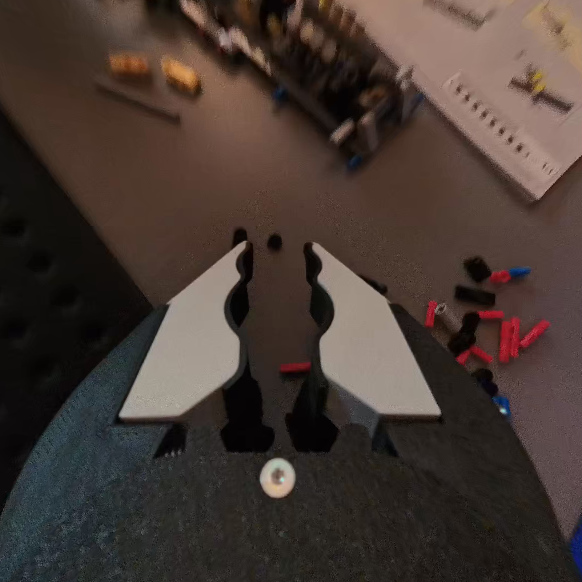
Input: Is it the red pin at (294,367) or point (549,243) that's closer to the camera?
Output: red pin at (294,367)
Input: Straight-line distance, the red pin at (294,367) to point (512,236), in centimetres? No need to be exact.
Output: 16
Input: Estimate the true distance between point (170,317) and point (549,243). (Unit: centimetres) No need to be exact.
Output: 23
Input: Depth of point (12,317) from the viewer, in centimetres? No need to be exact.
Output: 13
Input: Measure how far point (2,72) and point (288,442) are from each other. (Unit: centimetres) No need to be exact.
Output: 27
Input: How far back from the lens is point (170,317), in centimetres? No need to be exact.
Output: 9
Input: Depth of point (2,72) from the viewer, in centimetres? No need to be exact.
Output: 16
